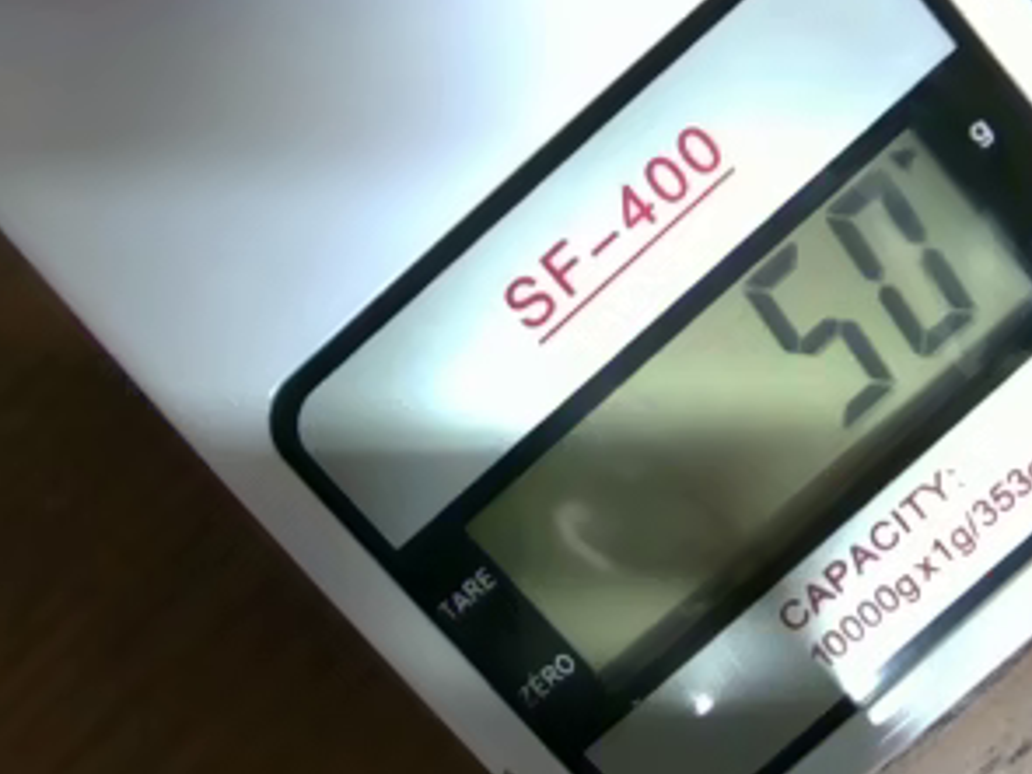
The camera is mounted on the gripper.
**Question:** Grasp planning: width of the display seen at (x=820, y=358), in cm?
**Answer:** 1.9cm

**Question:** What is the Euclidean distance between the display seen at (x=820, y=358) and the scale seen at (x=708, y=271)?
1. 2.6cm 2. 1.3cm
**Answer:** 2.

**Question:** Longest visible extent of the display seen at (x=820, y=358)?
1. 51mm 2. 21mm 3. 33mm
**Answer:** 1.

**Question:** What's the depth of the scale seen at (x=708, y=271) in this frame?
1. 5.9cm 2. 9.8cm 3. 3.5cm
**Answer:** 2.

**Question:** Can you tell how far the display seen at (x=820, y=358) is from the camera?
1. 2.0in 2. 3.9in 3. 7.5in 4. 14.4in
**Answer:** 2.

